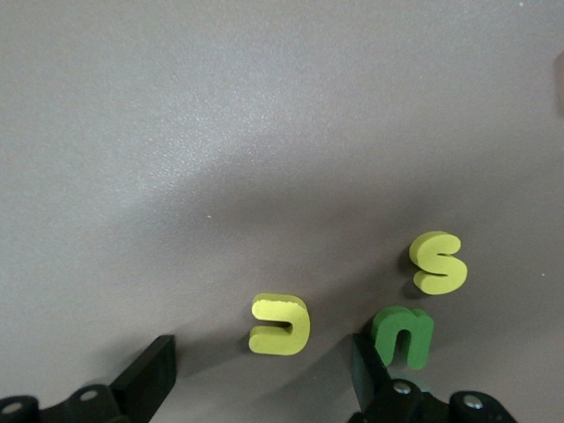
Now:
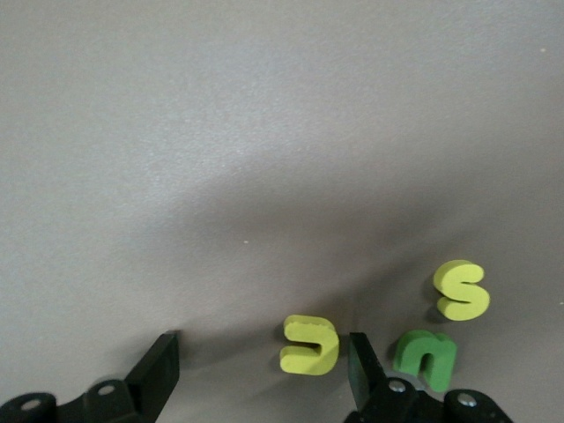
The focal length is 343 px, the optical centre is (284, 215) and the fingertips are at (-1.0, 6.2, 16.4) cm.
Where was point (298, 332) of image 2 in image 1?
[266, 310]
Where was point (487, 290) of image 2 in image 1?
[465, 261]
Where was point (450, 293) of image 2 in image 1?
[427, 265]
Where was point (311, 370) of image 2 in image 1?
[281, 350]
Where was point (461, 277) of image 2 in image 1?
[438, 248]
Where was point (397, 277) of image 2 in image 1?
[373, 253]
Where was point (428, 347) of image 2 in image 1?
[405, 323]
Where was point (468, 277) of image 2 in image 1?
[445, 248]
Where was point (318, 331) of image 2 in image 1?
[287, 309]
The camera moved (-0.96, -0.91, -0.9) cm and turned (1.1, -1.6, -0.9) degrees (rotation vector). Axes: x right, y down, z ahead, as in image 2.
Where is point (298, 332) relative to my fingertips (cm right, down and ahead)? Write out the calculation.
Match in image 1: (266, 310)
Lens distortion: small
Without the rotation = (266, 310) rotated by (-1.1, 1.6, 0.9) degrees = (274, 317)
Parallax in x = 274 − 298 = -24 px
Pixels from centre = 274 − 284 = -10 px
Depth = (focal length × move right − pixels from centre × move ahead) ÷ parallax = (343 × (-0.96) − (-10) × (-0.9)) ÷ (-24) = (-329.28 − 9) ÷ (-24) = -338.28 ÷ (-24) = 14.1 cm
Right of the camera = (x − centre x) × depth ÷ focal length = (298 − 284) × 14.1 ÷ 343 = 0.6 cm
Down from the camera = (y − centre y) × depth ÷ focal length = (332 − 215) × 14.1 ÷ 343 = 4.8 cm
From the fingertips = (right, down, depth) − fingertips = (0.6, 4.8, 14.1) − (-1.0, 6.2, 16.4) = (1.6, -1.4, -2.3) cm
Between the fingers? maybe
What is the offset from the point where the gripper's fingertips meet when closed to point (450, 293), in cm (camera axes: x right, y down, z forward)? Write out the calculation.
Match in image 1: (427, 265)
Lens distortion: small
Without the rotation = (427, 265) rotated by (-1.1, 1.6, 0.9) degrees = (438, 275)
Parallax in y = 275 − 293 = -18 px
Pixels from centre = 275 − 215 = 60 px
Depth = (focal length × move down − pixels from centre × move ahead) ÷ parallax = (343 × (-0.91) − 60 × (-0.9)) ÷ (-18) = (-312.13 − (-54)) ÷ (-18) = -258.13 ÷ (-18) = 14.3 cm
Right of the camera = (x − centre x) × depth ÷ focal length = (450 − 284) × 14.3 ÷ 343 = 6.9 cm
Down from the camera = (y − centre y) × depth ÷ focal length = (293 − 215) × 14.3 ÷ 343 = 3.3 cm
From the fingertips = (right, down, depth) − fingertips = (6.9, 3.3, 14.3) − (-1.0, 6.2, 16.4) = (7.9, -2.9, -2.1) cm
Between the fingers? no
